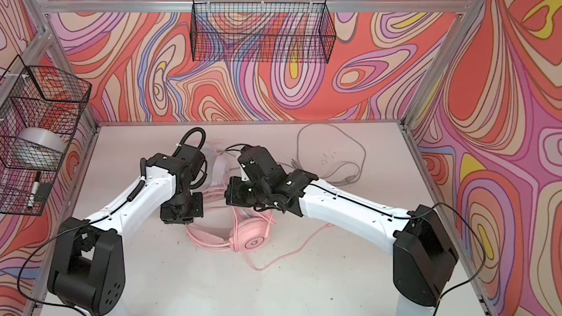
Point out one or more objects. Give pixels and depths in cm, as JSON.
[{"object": "grey white headphone cable", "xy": [364, 158], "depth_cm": 114.1}]
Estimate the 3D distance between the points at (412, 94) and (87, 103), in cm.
110.8
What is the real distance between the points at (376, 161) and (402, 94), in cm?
28.8
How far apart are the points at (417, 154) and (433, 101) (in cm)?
20.1
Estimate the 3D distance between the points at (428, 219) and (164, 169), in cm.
44.4
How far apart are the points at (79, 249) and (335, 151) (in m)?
0.89
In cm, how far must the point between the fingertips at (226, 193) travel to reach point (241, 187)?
10.7
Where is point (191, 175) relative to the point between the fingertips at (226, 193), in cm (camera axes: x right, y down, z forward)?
-6.7, -5.9, -17.8
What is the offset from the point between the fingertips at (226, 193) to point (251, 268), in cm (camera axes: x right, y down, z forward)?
6.7, 19.8, 0.9
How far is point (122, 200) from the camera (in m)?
0.54
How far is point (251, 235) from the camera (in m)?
0.79
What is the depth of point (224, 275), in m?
0.87
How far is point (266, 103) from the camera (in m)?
1.23
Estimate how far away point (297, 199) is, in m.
0.60
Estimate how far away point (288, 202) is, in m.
0.62
